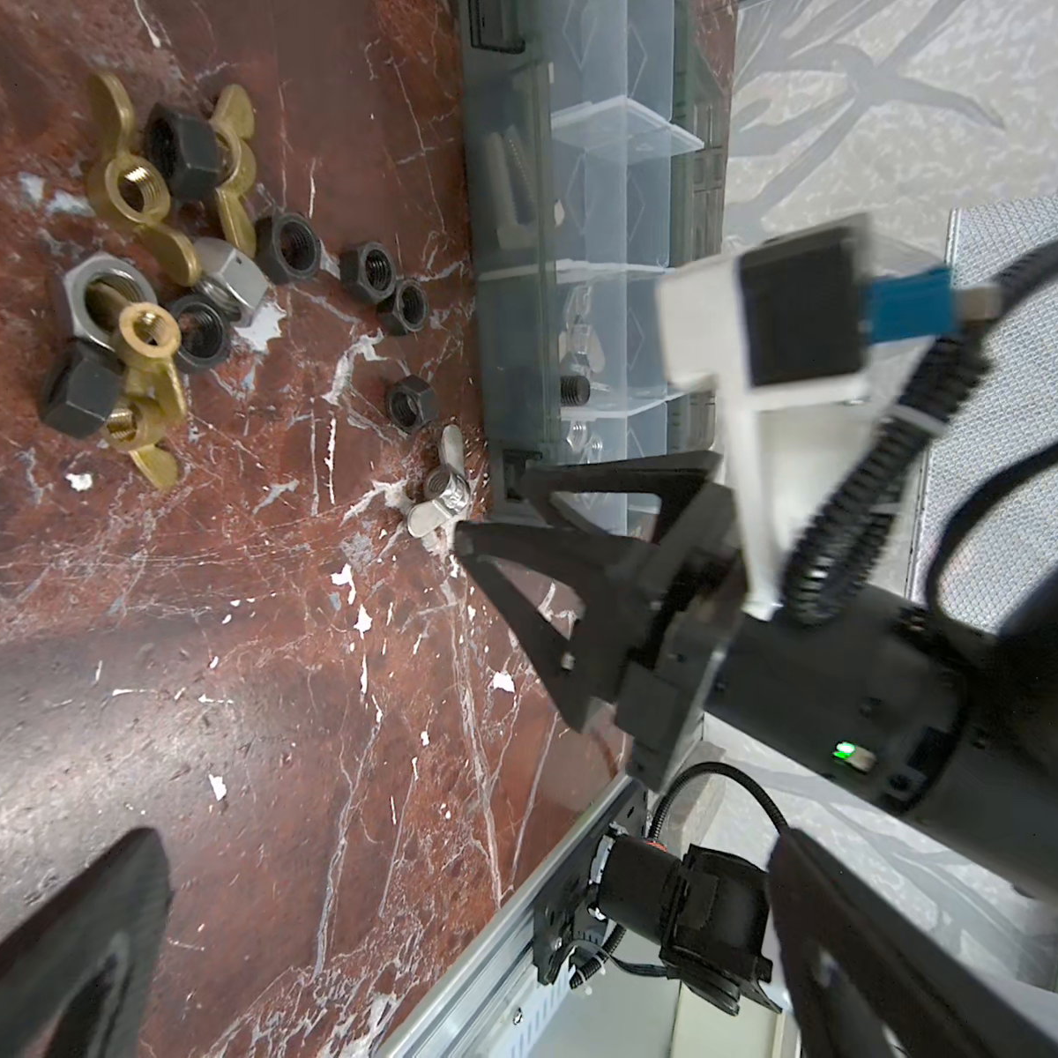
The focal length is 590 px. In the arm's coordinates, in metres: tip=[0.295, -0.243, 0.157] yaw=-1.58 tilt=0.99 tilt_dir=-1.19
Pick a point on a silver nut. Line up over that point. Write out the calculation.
Silver nut: pixel (103, 270)
Where the gripper would land: (84, 666)
Gap right in the picture ≈ 0.007 m
Gap up in the picture ≈ 0.105 m
Picture right, in the arm's axes = (cos(yaw), sin(yaw)) = (cos(-1.58), sin(-1.58)) = (-0.009, -1.000)
Picture up, in the arm's axes = (-sin(yaw), cos(yaw)) = (1.000, -0.009)
Move = gap right * picture right + gap up * picture up = 0.007 * (-0.009, -1.000) + 0.105 * (1.000, -0.009) = (0.105, -0.008) m
Goal = tip + move = (0.295, -0.243) + (0.105, -0.008) = (0.400, -0.251) m
Distance to move = sqrt(0.105^2 + (-0.008)^2) = 0.105 m
Already lined up (within 0.02 m)? 0.105 >= 0.02, so no
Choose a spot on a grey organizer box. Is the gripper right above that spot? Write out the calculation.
Grey organizer box: pixel (574, 141)
Where the gripper would land: (84, 666)
Gap right in the picture ≈ 0.233 m
Gap up in the picture ≈ 0.206 m
Picture right, in the arm's axes = (cos(yaw), sin(yaw)) = (cos(-1.58), sin(-1.58)) = (-0.009, -1.000)
Picture up, in the arm's axes = (-sin(yaw), cos(yaw)) = (1.000, -0.009)
Move = gap right * picture right + gap up * picture up = 0.233 * (-0.009, -1.000) + 0.206 * (1.000, -0.009) = (0.204, -0.235) m
Goal = tip + move = (0.295, -0.243) + (0.204, -0.235) = (0.499, -0.478) m
Distance to move = sqrt(0.204^2 + (-0.235)^2) = 0.311 m
Lined up (within 0.02 m)? 0.311 >= 0.02, so no
